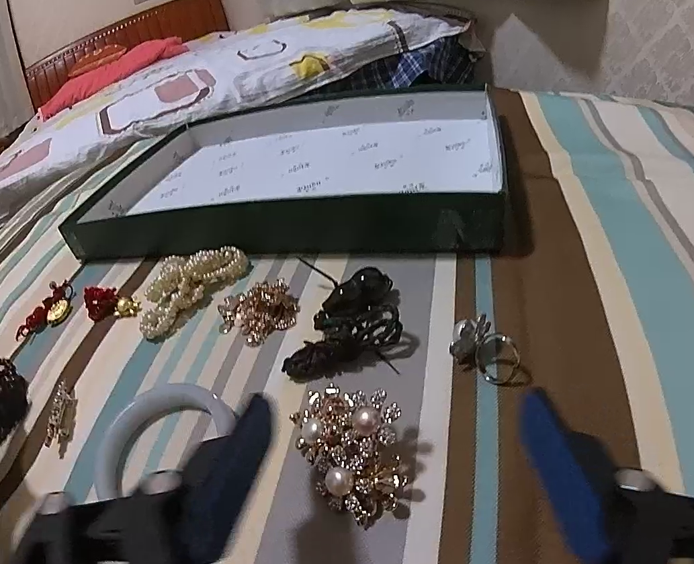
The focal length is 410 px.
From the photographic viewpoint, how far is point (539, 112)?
33.2 centimetres

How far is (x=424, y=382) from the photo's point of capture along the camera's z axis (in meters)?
0.15

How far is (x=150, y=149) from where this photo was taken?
1.239ft

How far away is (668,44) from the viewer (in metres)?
0.51

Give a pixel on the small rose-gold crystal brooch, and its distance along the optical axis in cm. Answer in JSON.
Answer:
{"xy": [263, 310], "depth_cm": 18.9}

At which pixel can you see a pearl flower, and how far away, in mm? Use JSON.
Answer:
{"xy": [485, 349], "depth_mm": 154}

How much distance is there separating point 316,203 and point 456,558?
0.17 meters

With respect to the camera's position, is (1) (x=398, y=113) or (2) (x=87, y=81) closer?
(1) (x=398, y=113)

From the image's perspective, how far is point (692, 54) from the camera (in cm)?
47.6

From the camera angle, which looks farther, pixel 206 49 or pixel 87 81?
pixel 87 81

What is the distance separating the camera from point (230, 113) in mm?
407

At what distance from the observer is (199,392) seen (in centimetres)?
16.5

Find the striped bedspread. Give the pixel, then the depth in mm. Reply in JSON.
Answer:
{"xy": [643, 211], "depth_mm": 201}

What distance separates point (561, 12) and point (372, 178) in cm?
78.8

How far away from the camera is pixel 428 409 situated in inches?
5.51

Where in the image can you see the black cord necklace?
(354,332)

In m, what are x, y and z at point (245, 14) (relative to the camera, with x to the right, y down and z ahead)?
(-0.676, -1.650, 2.115)

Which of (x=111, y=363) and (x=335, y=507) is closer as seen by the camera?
(x=335, y=507)

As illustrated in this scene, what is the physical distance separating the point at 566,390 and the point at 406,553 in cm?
8.0

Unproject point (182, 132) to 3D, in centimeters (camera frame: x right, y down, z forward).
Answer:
(-19.0, -16.9, 42.1)

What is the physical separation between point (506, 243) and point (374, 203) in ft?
0.23
